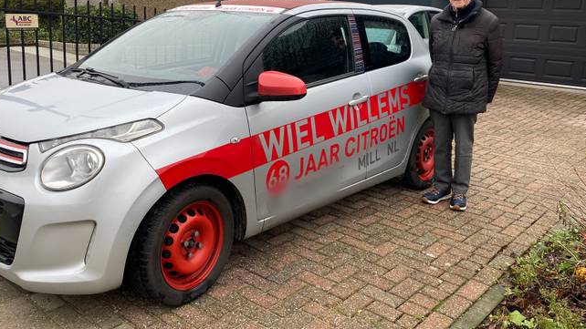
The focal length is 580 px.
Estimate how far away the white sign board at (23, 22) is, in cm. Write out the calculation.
Edge pixels: (5, 21), (38, 21)
Physical size ≈ 34.3 cm
Size in the image = 38 - 5 = 33 px
Depth = focal length · physical size / size in the image = 580 · 34.3 / 33 = 602.8 cm
